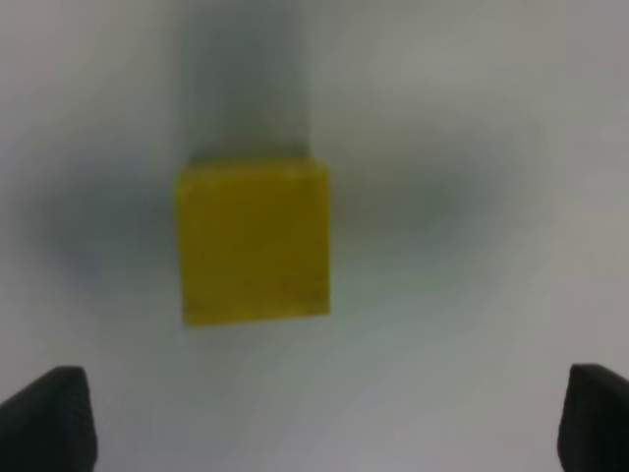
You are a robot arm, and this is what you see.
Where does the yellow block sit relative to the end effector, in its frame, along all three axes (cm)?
Left 2.1 cm, up 1.1 cm and forward 4.4 cm.
